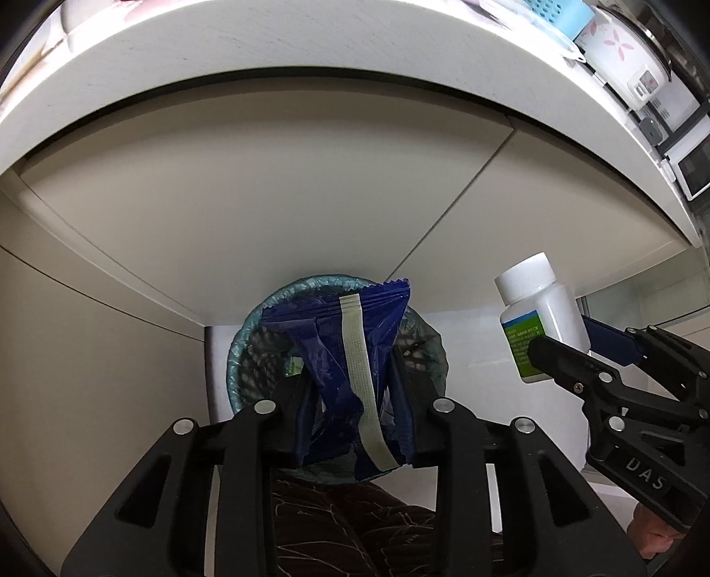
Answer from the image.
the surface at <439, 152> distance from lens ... 16.8 cm.
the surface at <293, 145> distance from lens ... 15.2 cm.
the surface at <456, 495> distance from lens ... 4.4 cm.
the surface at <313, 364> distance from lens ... 10.2 cm.
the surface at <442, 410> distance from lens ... 7.3 cm.
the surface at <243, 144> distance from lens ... 14.3 cm.
